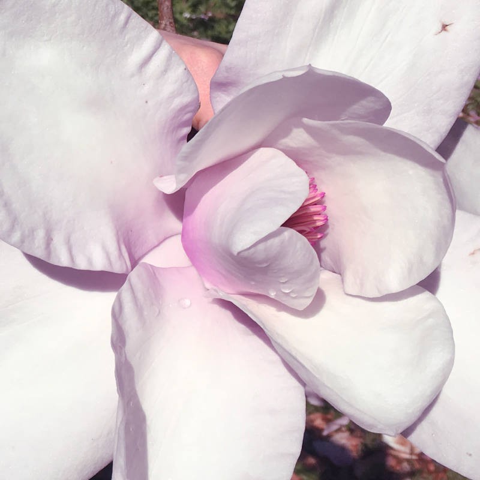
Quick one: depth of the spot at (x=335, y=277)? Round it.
Approximately 40 cm
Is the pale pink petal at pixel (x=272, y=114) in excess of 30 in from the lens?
No
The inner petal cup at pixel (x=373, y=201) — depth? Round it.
Approximately 38 cm
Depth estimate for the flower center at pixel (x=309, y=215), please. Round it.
Approximately 40 cm
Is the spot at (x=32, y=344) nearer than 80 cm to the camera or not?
Yes
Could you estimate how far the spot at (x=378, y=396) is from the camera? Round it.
Approximately 36 cm
